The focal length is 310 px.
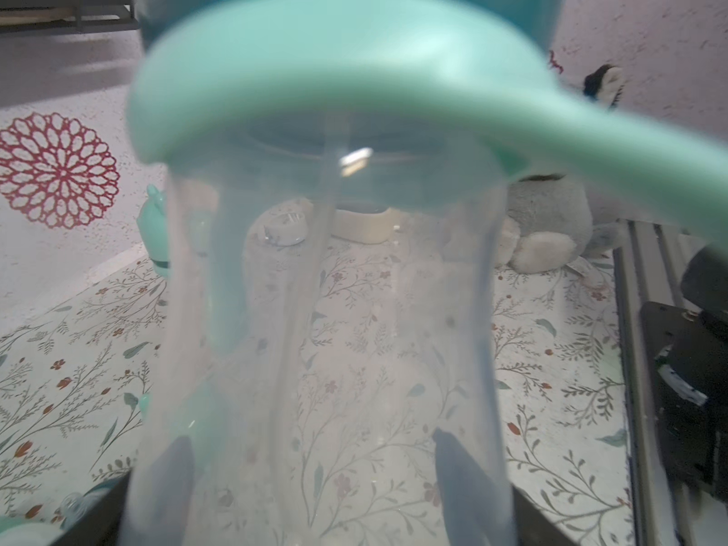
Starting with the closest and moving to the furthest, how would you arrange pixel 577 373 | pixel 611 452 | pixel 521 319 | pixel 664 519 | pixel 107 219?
pixel 664 519
pixel 611 452
pixel 577 373
pixel 521 319
pixel 107 219

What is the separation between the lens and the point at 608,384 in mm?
331

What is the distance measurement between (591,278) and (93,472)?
605 mm

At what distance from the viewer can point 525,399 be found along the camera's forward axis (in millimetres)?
320

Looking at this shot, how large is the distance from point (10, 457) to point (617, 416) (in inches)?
22.88

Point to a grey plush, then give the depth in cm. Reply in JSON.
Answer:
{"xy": [543, 223], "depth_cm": 42.3}

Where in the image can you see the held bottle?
(331, 306)

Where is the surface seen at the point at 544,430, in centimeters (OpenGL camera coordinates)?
(15.5, -13.0, -29.6)

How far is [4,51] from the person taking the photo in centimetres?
33.8

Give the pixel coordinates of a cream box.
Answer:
(364, 224)

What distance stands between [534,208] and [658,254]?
0.20 m

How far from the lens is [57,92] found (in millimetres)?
393

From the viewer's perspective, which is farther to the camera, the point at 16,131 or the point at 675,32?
the point at 675,32

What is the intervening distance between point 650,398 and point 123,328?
0.60 meters

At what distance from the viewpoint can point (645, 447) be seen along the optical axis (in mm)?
287

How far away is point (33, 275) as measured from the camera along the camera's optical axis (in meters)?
0.41

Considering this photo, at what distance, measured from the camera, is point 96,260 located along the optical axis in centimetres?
49.0

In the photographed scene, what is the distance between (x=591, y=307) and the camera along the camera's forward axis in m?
0.41

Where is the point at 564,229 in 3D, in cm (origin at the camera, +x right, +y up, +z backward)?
(24.8, 5.2, -42.7)

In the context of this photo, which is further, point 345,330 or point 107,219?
point 107,219
